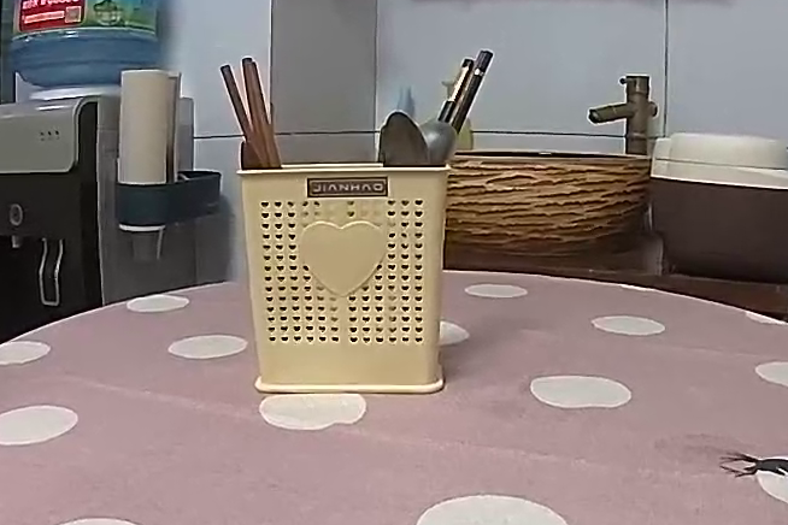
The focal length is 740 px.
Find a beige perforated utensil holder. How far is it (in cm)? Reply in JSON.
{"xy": [342, 245], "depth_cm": 48.2}
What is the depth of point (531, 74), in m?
1.391
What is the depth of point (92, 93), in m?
1.010
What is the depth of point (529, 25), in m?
1.367
